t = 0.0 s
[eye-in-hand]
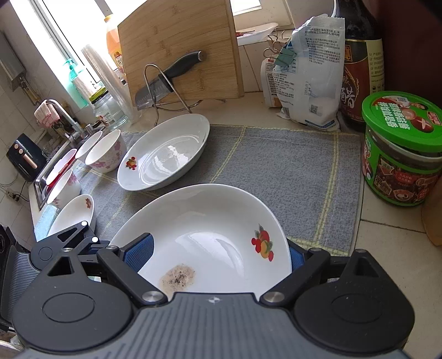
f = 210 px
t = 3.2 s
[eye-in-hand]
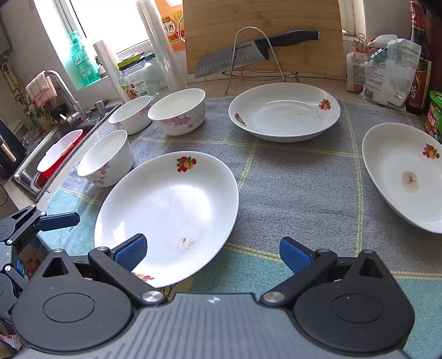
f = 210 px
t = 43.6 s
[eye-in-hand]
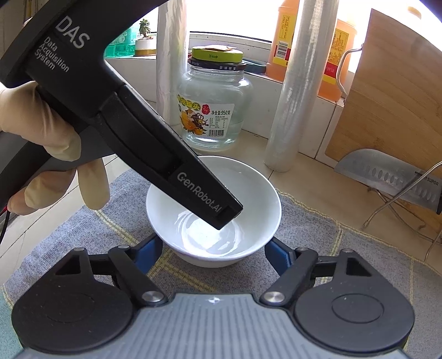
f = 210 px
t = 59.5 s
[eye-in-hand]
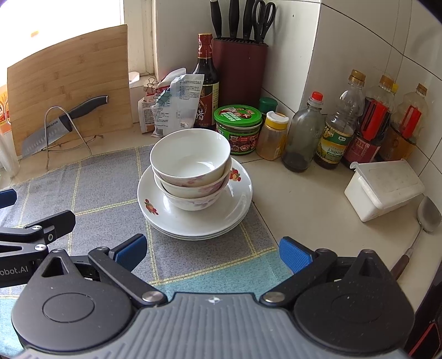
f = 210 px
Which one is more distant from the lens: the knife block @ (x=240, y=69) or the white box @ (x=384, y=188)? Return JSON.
{"result": "knife block"}
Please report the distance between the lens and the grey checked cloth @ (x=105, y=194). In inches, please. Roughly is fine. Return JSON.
{"result_in": 14}
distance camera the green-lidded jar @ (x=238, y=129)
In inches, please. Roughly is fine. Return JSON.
{"result_in": 16}
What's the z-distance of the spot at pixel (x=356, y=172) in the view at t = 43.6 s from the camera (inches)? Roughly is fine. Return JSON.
{"result_in": 9}
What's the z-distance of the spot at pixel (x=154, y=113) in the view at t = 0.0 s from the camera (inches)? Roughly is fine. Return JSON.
{"result_in": 22}
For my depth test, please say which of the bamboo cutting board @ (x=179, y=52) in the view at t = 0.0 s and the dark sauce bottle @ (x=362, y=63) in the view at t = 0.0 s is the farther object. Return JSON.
{"result": "bamboo cutting board"}
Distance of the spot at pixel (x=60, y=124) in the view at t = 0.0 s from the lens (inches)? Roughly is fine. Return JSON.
{"result_in": 43}
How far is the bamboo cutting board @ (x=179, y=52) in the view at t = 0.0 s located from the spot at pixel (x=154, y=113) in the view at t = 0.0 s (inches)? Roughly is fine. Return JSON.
{"result_in": 11}
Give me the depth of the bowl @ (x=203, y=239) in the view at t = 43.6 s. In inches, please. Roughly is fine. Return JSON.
{"result_in": 7}
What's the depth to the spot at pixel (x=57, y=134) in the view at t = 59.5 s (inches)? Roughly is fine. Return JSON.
{"result_in": 15}
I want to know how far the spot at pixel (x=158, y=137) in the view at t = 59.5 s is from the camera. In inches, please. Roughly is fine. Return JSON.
{"result_in": 19}
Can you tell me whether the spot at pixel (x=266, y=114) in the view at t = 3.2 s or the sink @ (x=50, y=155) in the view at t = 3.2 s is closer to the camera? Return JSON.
{"result": "spot at pixel (x=266, y=114) in the view at t = 3.2 s"}
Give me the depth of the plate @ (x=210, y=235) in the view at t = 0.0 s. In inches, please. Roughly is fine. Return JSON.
{"result_in": 6}
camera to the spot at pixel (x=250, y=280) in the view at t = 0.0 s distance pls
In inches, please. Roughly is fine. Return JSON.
{"result_in": 5}
